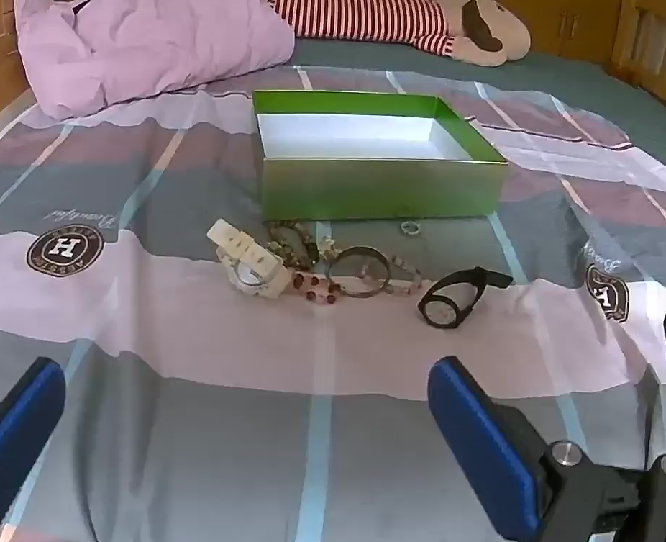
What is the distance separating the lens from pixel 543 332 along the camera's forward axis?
1.238 ft

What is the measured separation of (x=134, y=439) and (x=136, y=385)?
0.131 feet

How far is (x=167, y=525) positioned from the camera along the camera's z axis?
0.719 feet

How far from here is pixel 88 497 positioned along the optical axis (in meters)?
0.217

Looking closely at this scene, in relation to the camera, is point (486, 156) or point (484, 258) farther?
point (486, 156)

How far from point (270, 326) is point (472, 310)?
18.3cm

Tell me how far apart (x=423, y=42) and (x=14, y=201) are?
3.564ft

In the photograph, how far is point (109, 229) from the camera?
408 millimetres

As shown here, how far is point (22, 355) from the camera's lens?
280 millimetres

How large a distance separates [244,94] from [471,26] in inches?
29.54

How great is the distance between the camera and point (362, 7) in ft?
3.503

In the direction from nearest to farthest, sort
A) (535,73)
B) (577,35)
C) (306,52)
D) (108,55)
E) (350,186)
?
(350,186), (108,55), (306,52), (535,73), (577,35)

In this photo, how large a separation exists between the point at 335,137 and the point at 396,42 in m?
0.723

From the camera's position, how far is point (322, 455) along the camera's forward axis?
0.275m

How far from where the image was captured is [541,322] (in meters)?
0.388

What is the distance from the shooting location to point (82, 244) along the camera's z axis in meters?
0.386

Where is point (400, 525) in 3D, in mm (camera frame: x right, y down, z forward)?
(49, 158, 243)

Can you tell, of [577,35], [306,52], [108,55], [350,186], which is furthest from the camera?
[577,35]

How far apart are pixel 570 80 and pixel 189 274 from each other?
130.9 centimetres

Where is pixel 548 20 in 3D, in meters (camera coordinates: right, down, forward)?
(0.872, -0.898, 1.342)

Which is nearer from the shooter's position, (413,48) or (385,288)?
(385,288)

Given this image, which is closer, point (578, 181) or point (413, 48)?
point (578, 181)

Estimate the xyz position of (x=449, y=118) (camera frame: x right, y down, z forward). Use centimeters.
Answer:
(17.0, -20.6, 57.9)
